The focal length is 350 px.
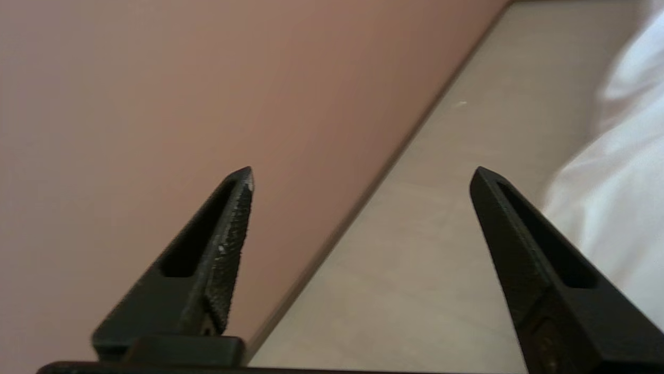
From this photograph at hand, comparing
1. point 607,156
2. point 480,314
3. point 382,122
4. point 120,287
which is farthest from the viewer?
point 382,122

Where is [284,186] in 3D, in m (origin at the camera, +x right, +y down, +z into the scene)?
(-0.113, -0.001, 0.835)

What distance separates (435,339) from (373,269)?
246 mm

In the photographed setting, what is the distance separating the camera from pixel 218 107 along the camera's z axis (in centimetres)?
64.2

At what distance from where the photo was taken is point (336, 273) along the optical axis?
989 mm

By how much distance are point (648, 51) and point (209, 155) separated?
2.505 ft

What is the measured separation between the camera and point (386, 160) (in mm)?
1211

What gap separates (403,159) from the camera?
50.16 inches

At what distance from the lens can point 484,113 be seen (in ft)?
4.467

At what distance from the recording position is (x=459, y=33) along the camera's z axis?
1.516 m

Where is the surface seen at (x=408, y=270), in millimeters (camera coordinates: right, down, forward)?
(211, 229, 936)

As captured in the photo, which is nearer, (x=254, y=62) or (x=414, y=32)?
(x=254, y=62)

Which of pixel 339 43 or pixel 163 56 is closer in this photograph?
pixel 163 56

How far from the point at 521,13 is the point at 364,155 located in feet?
5.095

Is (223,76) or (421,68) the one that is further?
(421,68)

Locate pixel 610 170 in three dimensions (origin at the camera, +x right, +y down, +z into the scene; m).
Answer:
(0.313, -0.019, 0.380)

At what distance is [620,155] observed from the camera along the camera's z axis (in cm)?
38.4

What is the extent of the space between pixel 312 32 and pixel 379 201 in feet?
1.885

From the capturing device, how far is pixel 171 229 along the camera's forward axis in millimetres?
617

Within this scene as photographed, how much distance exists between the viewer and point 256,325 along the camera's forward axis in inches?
34.14

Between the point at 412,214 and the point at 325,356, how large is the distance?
494mm

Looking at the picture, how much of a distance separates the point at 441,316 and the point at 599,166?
0.540 meters

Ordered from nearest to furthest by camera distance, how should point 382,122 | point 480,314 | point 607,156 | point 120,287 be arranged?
point 607,156 < point 120,287 < point 480,314 < point 382,122
